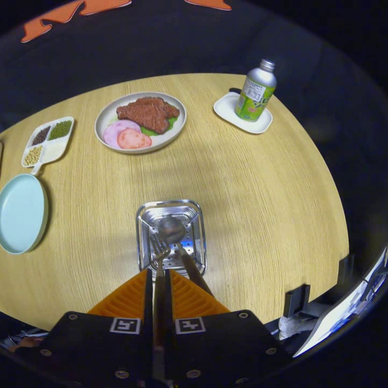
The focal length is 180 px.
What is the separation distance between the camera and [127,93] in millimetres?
412

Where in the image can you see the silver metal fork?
(160, 256)

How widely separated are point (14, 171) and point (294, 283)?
0.778 metres

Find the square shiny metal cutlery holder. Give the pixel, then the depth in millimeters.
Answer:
[193,243], 291 millimeters

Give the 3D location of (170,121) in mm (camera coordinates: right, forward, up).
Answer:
(-44, 362, 188)

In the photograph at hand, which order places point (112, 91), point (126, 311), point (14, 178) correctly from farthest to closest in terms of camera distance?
point (112, 91) > point (14, 178) > point (126, 311)

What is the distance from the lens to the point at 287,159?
1.234 ft

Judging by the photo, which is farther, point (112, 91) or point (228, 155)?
point (112, 91)

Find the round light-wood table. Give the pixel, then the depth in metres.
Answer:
(257,216), 0.320 metres

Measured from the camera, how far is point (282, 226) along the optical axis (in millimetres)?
318

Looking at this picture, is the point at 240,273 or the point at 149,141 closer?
the point at 240,273

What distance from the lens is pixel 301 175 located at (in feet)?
1.198

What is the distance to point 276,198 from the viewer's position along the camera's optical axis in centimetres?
33.8

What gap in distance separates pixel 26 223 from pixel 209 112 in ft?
1.753

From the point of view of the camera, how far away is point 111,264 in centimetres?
26.7

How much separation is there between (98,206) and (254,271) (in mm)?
326

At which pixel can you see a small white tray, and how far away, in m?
[258, 126], 0.405 m

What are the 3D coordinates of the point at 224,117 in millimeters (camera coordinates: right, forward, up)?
(80, 387, 207)

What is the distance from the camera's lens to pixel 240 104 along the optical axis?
37.5 centimetres

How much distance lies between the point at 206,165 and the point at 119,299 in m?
0.304

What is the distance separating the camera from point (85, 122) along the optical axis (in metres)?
0.367
